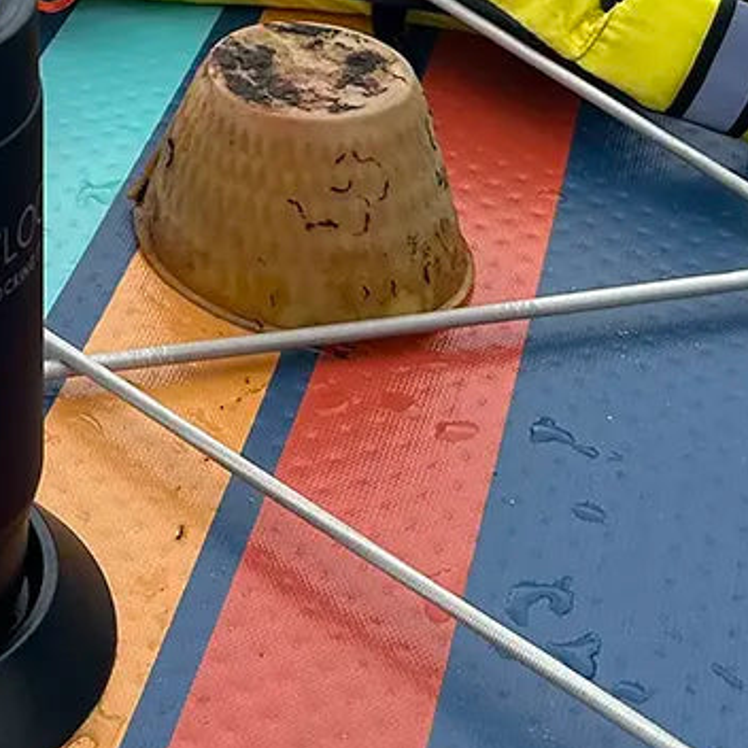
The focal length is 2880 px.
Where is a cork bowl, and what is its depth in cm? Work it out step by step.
Position in the image: (304, 183)
Endpoints: (173, 115), (470, 273)
Size in the image = sqrt((470 - 173)^2 + (273 - 115)^2) = 336 px
True size: about 8.9 cm
Depth = focal length * true size / size in the image = 2880 * 8.9 / 336 = 76.3 cm
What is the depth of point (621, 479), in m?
0.732
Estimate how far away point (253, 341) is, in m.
0.757
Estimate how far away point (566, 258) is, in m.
0.814
